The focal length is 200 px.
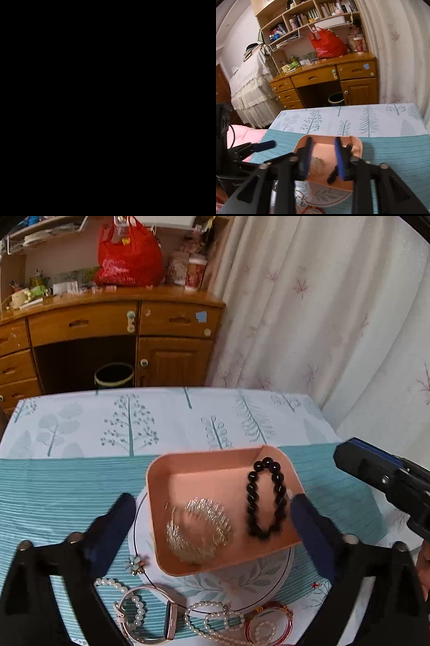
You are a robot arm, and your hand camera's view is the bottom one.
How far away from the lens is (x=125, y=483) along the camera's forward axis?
225 millimetres

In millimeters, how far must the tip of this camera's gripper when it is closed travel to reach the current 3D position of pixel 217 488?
125

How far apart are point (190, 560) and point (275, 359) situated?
58.6 cm

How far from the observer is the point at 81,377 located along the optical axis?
1024 mm

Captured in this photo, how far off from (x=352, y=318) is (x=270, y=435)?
1.129ft

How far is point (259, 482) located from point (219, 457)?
0.074m

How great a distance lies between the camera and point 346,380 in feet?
1.347

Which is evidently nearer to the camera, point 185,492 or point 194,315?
point 185,492

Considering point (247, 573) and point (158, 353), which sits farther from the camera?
point (158, 353)

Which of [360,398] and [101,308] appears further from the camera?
[101,308]

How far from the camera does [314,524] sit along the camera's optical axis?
0.260 feet

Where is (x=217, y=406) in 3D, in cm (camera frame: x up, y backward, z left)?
(4.4, -36.1, -0.4)

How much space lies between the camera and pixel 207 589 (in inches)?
6.51

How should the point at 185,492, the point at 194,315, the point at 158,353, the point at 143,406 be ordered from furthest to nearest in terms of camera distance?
the point at 158,353 → the point at 194,315 → the point at 143,406 → the point at 185,492

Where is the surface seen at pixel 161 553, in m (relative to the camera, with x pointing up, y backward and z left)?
(-0.112, -0.158, 0.049)

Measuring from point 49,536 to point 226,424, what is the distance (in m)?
0.306

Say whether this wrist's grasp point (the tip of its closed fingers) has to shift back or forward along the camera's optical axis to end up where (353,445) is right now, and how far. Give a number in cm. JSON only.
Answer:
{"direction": "back", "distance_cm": 2.2}

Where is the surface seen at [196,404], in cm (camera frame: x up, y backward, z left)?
(4.6, -35.0, 3.2)

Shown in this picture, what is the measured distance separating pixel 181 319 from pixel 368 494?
0.836 meters

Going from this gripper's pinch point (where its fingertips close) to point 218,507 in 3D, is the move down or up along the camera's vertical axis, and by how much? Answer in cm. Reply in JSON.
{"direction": "down", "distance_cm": 5.0}

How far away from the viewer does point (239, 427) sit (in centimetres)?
33.8

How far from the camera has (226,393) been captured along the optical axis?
1.291 ft

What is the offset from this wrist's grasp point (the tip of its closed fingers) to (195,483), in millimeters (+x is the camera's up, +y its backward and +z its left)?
(-24, -119, 20)

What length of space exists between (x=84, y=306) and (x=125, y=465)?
70.4 centimetres

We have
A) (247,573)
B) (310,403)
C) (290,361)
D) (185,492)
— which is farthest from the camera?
(290,361)

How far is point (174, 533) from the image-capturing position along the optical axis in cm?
19.1

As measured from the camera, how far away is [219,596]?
161mm
